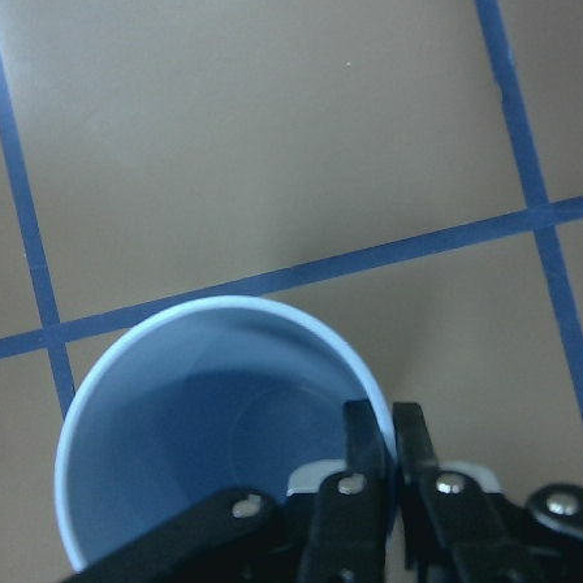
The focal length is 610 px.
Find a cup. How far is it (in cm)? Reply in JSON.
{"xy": [221, 393], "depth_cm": 23.0}
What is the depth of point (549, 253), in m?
0.273
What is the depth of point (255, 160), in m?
0.289
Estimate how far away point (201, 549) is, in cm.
9.8
